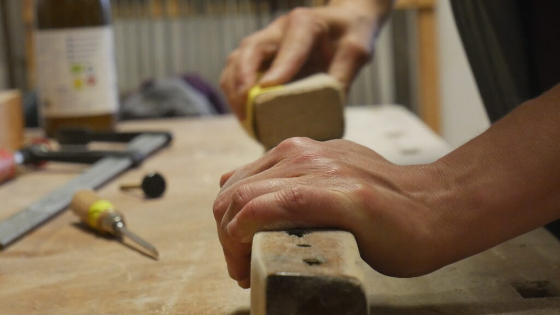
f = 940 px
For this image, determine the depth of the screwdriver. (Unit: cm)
approximately 94.4 centimetres
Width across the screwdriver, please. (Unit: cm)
approximately 2.8 centimetres
